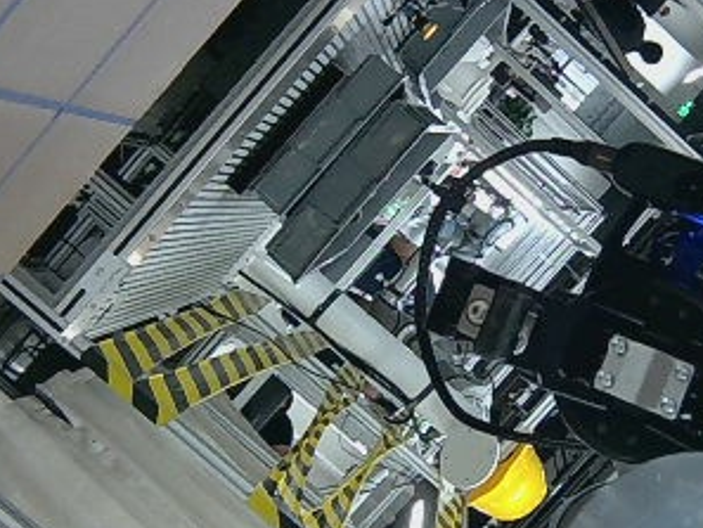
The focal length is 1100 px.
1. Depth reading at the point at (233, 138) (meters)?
About 1.869 m
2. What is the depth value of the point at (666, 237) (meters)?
About 0.416 m
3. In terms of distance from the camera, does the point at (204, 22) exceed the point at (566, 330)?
Yep
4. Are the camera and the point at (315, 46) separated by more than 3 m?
Nope
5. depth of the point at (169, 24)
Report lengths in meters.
About 1.179 m
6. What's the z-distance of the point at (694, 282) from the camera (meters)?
About 0.398 m
